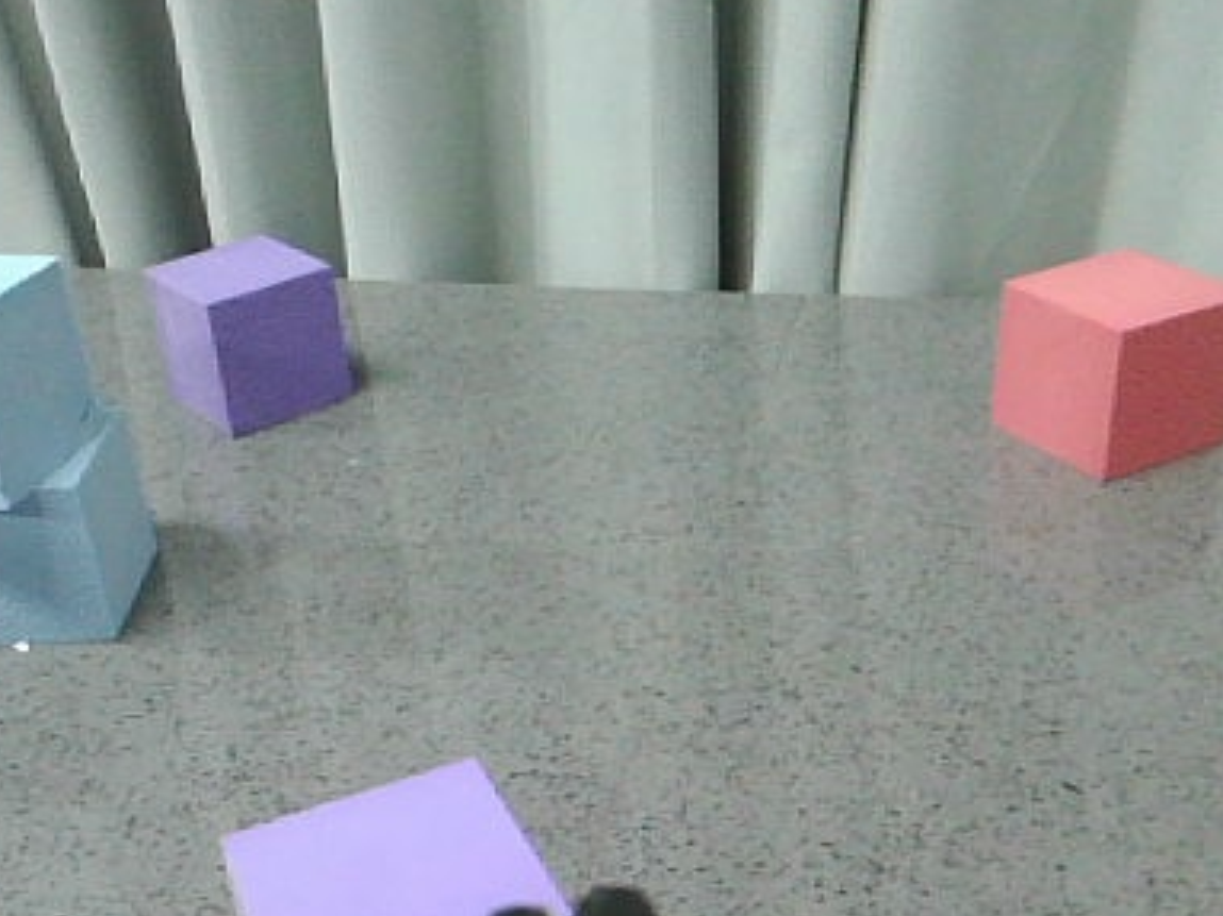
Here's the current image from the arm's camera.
The width of the purple cube at (250,314) is 3.1 in.
